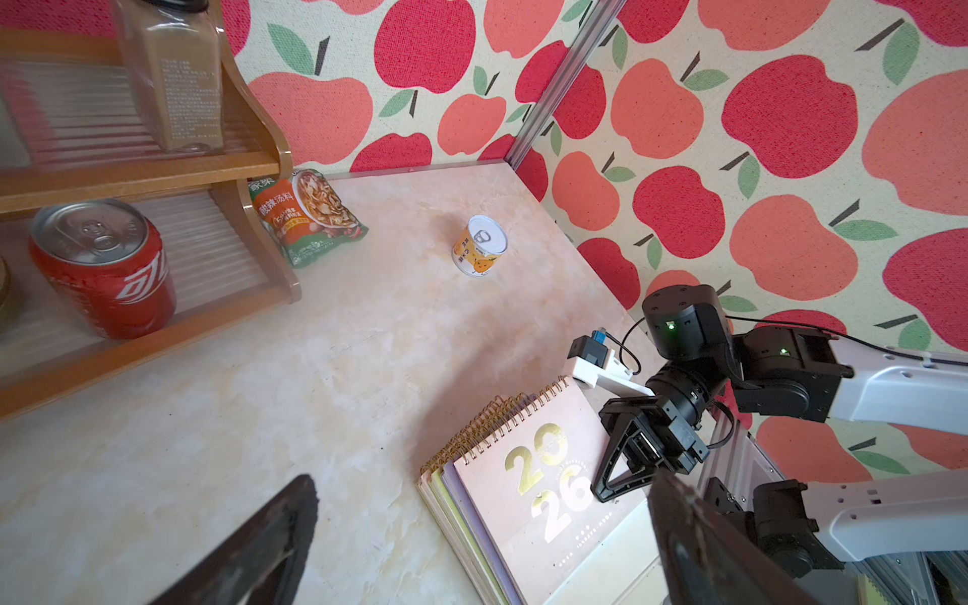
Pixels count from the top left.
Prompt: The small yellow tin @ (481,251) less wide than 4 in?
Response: Yes.

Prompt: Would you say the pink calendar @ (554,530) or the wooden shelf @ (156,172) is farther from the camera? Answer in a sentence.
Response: Of the pink calendar @ (554,530) and the wooden shelf @ (156,172), the one farther from the camera is the pink calendar.

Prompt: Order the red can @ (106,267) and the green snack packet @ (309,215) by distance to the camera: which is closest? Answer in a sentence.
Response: Of the two, the red can @ (106,267) and the green snack packet @ (309,215), the one nearest the camera is the red can.

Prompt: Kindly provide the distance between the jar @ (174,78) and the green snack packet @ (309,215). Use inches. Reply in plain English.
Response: Straight-line distance, the jar @ (174,78) to the green snack packet @ (309,215): 8.7 in.

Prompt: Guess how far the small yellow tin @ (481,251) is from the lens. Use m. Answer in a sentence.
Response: The small yellow tin @ (481,251) has a depth from the camera of 0.521 m.

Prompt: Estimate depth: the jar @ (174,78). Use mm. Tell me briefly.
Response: The depth of the jar @ (174,78) is 216 mm.

